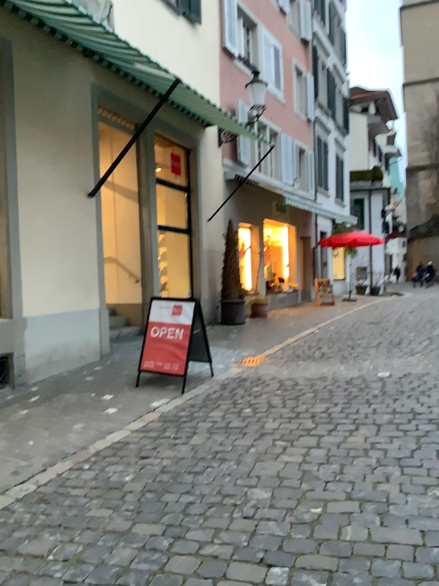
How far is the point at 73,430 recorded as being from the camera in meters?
4.18

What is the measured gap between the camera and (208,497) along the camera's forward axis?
9.20 ft

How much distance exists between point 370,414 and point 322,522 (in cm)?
168

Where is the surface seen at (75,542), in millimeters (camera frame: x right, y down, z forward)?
(-734, 1312, 2484)

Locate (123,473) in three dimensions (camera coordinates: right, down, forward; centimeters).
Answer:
(-64, 126, 325)

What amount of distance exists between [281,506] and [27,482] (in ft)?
5.74

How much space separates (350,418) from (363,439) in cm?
46

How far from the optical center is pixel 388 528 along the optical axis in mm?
2285

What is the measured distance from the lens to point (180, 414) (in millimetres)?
4445

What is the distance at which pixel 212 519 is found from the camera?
2553mm

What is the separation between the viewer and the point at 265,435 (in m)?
3.72

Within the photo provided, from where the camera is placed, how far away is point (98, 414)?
4.57 meters

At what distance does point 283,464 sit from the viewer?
314 cm

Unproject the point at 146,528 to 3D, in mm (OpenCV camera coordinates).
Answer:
(-378, 1265, 2531)

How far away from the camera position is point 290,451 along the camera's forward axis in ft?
11.0
